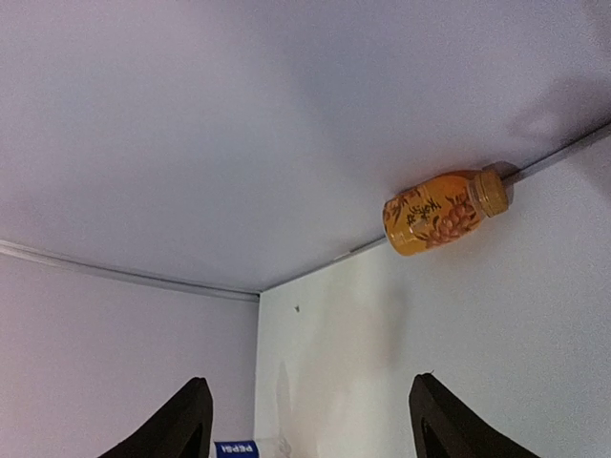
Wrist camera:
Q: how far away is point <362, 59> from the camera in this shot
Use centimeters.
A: 17.2 centimeters.
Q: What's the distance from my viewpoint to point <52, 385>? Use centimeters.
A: 53.0 centimeters.
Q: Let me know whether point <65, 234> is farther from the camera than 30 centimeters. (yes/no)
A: Yes.
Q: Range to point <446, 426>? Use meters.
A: 0.065 meters.
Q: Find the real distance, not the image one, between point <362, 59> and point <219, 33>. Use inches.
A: 3.3 inches.
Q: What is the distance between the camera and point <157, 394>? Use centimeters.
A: 65.4 centimeters.
